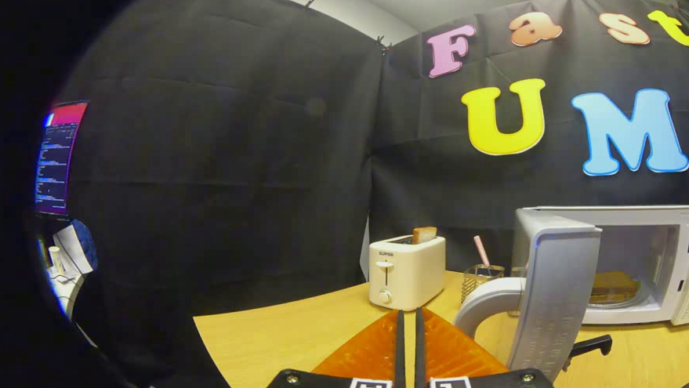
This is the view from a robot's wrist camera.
### For this image, determine the depth of the spot at pixel x=353, y=172. A rough figure will do.
108 centimeters

### Compare the depth of the spot at pixel x=503, y=172 and the wooden table at pixel x=270, y=341; which is closer to the camera?
the wooden table at pixel x=270, y=341

### Does the spot at pixel x=224, y=159 fall at a range of less than 60 centimeters from the camera? True or false?
false

### Calculate the distance from the spot at pixel x=491, y=204 to the wooden table at pixel x=270, y=341. A rough figure will do.
73 centimeters

### Q: distance between the spot at pixel x=405, y=69 and the spot at pixel x=310, y=303? A rough figure will do.
117 centimeters

### Estimate the depth separation of the spot at pixel x=405, y=69 relative to the spot at pixel x=310, y=303. A rough figure will do.
55 centimeters

